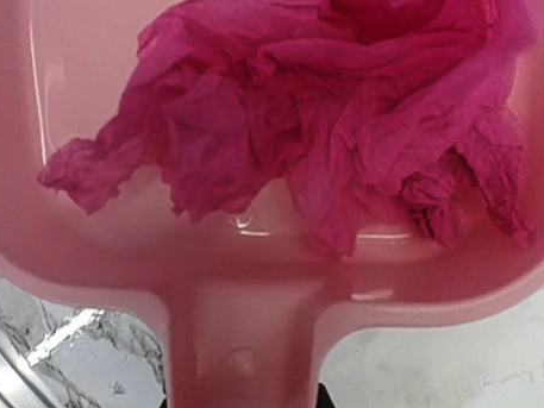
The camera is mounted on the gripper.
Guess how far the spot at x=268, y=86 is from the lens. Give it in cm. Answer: Around 7 cm
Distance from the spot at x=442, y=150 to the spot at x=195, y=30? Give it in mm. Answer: Around 50 mm
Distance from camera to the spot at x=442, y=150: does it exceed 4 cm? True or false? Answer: True
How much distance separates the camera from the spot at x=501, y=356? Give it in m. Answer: Around 0.13 m
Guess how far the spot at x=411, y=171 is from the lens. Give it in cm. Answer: Around 7 cm
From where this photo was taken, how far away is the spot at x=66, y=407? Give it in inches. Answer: Around 6 in
